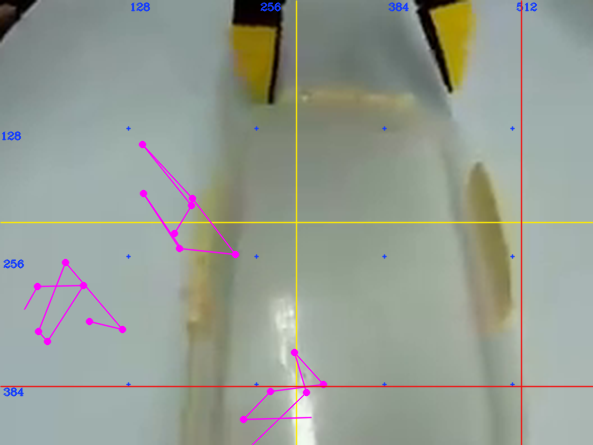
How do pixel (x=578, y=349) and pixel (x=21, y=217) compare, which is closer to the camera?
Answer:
Pixel (x=578, y=349).
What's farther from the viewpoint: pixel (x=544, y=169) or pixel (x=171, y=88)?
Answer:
Pixel (x=171, y=88).
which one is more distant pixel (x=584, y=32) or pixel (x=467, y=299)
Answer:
Pixel (x=584, y=32).
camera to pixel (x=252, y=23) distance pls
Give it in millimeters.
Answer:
204 mm.
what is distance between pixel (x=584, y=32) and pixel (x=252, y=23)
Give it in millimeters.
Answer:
299 mm.
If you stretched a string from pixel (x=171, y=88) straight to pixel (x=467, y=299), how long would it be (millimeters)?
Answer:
192 mm.
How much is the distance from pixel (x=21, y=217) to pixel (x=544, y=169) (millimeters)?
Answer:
255 mm.
